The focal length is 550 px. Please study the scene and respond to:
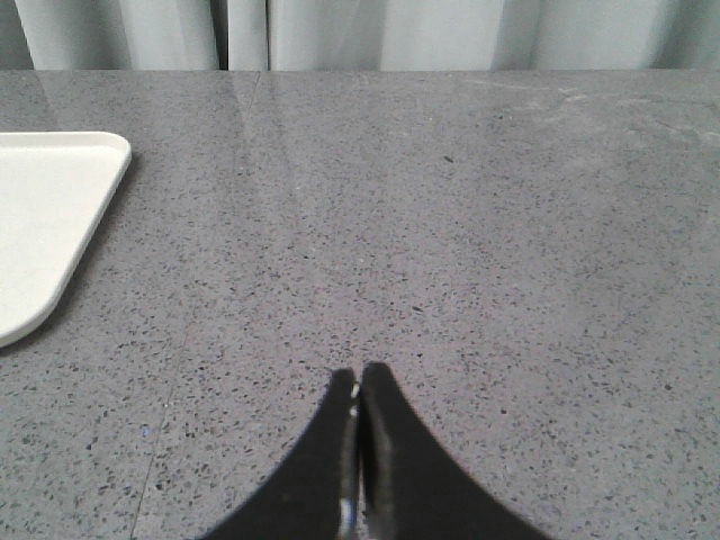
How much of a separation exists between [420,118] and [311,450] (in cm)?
44.8

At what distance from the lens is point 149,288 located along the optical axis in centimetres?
31.6

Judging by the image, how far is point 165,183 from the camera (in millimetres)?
404

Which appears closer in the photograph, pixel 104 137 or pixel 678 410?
pixel 678 410

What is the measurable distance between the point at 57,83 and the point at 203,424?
44.1cm

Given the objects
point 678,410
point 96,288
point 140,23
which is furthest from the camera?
point 140,23

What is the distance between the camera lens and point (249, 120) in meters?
0.49

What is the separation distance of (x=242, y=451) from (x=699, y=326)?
0.799ft

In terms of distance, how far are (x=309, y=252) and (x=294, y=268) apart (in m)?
0.02

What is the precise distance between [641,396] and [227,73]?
0.48 meters

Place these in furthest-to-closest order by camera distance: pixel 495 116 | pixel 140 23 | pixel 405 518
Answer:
pixel 140 23 > pixel 495 116 > pixel 405 518

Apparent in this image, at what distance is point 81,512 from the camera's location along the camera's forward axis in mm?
216

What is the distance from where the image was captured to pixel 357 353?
0.28 metres

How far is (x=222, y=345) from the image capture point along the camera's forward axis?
0.928ft

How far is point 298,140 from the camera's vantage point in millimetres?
461

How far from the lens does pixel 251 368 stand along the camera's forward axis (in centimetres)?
27.2

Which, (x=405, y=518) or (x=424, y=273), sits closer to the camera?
(x=405, y=518)

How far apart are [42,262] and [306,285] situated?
0.16 metres

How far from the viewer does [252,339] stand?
28.7 cm

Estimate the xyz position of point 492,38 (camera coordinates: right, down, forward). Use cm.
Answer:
(14.1, -22.6, 57.8)

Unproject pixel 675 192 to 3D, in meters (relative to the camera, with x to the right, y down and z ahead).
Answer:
(0.230, -0.046, 0.403)

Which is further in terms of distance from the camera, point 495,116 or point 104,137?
point 495,116

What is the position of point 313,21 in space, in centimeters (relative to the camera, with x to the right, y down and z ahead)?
(-4.3, -23.6, 56.1)
